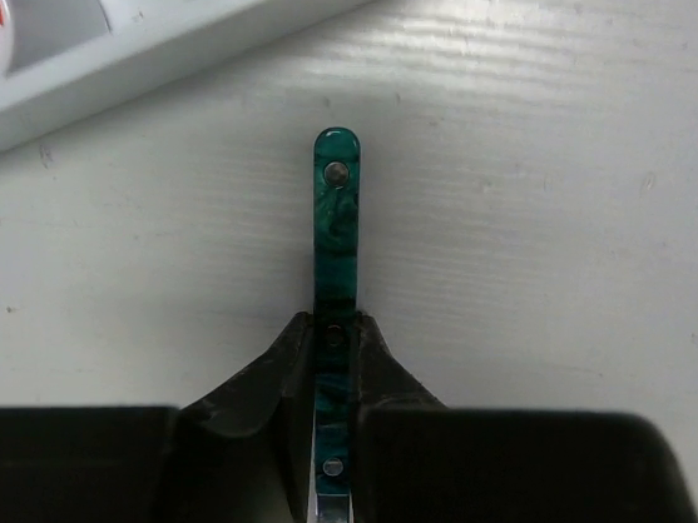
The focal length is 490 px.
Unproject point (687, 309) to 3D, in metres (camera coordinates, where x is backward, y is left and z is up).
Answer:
(-0.145, -0.102, -0.015)

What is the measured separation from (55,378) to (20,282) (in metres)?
0.034

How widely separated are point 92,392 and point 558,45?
0.172 meters

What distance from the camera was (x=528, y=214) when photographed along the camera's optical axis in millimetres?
137

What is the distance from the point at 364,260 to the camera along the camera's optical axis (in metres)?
0.142

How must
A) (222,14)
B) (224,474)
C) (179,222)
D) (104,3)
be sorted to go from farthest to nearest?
(179,222) → (104,3) → (222,14) → (224,474)

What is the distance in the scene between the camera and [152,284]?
0.483 ft

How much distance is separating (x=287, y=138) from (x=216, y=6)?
0.049 meters

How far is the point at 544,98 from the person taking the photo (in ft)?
0.418

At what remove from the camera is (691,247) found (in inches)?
5.48

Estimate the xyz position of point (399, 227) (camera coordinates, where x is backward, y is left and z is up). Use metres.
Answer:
(-0.139, -0.014, 0.010)

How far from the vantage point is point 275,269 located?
144 mm

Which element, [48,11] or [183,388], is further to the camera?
[183,388]

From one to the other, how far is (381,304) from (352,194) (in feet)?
0.119

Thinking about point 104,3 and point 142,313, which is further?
point 142,313

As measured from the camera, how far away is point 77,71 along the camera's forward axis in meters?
0.091

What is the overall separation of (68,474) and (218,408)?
0.048 metres

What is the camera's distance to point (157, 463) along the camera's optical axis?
3.3cm

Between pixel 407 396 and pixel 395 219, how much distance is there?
65 millimetres

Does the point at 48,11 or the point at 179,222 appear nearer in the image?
the point at 48,11

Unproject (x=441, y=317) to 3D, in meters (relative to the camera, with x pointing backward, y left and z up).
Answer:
(-0.147, -0.028, -0.017)

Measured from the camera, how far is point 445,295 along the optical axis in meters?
0.145

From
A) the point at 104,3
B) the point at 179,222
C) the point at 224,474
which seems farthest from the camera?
the point at 179,222
